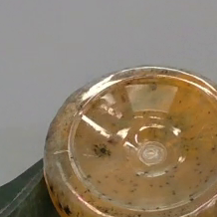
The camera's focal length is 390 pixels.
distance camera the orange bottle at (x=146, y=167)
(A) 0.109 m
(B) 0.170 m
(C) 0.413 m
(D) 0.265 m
A
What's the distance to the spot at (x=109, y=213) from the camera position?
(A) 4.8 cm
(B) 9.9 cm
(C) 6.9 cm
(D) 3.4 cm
B
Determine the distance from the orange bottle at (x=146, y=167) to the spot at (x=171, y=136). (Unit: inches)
0.5 in
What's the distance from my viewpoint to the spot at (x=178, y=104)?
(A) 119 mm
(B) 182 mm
A
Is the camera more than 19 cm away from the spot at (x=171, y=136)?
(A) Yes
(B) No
B
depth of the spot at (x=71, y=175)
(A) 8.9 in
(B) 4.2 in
B
